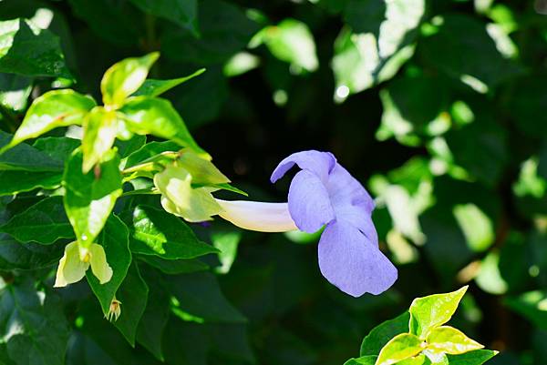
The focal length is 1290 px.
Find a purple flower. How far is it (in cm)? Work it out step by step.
Pixel: (330, 212)
Opposite edges: (272, 174), (394, 281)
Span in pixels = √((394 - 272)² + (281 - 174)²) = 162 px
Actual span ≈ 4.8 cm
Distance from the camera = focal length · actual span / span in pixels = 1290 · 4.8 / 162 = 38.2 cm
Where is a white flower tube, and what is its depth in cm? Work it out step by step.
Pixel: (257, 216)
Opposite edges: (217, 202), (294, 222)
Span in pixels = √((294 - 217)² + (222 - 202)²) = 80 px
Actual span ≈ 2.5 cm
Distance from the camera = focal length · actual span / span in pixels = 1290 · 2.5 / 80 = 40.3 cm
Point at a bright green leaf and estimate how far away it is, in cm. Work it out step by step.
Pixel: (90, 195)
Opposite edges: (81, 243), (110, 150)
Span in pixels = √((110 - 81)² + (243 - 150)²) = 97 px
Actual span ≈ 2.6 cm
Distance from the camera = focal length · actual span / span in pixels = 1290 · 2.6 / 97 = 34.6 cm
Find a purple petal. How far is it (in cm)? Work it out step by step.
Pixel: (354, 261)
Opposite edges: (322, 234), (386, 289)
Span in pixels = √((386 - 322)² + (289 - 234)²) = 84 px
Actual span ≈ 2.4 cm
Distance from the camera = focal length · actual span / span in pixels = 1290 · 2.4 / 84 = 36.9 cm
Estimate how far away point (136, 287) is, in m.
0.413
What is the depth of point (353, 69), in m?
0.591
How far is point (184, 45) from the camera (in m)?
0.569
